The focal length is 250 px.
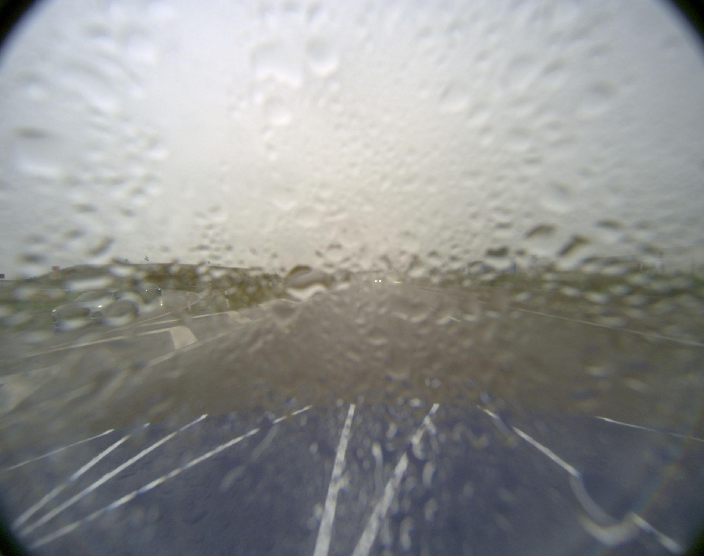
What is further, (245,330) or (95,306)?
(95,306)

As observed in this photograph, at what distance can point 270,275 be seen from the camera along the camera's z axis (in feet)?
251

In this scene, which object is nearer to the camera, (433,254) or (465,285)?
(433,254)

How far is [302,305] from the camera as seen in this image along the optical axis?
16.0m

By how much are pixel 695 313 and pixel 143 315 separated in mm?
22279

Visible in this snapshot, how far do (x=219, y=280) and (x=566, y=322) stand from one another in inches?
2083

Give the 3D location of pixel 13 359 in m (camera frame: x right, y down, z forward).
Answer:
(-8.41, 1.94, 6.11)

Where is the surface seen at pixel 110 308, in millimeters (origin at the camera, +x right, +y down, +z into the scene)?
(-11862, 1370, 12087)

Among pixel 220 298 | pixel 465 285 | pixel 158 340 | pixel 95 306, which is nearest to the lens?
pixel 158 340

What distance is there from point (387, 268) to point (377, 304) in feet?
13.3

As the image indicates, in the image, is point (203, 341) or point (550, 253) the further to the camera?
point (550, 253)

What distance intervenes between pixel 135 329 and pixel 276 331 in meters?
5.82

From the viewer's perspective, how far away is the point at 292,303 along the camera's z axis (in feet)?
57.0

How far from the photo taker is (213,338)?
7.27 m

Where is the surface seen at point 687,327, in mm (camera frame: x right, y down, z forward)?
(8347, 1158, 6168)

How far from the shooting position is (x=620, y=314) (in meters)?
7.79

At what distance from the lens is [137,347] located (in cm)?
643

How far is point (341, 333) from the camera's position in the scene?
7.44 m

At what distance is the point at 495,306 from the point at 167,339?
46.5ft

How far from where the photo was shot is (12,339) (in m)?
9.87

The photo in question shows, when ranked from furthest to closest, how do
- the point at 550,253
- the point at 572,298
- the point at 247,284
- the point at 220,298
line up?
1. the point at 247,284
2. the point at 550,253
3. the point at 220,298
4. the point at 572,298

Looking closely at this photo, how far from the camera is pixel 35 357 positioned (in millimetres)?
6134

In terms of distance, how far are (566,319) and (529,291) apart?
387cm
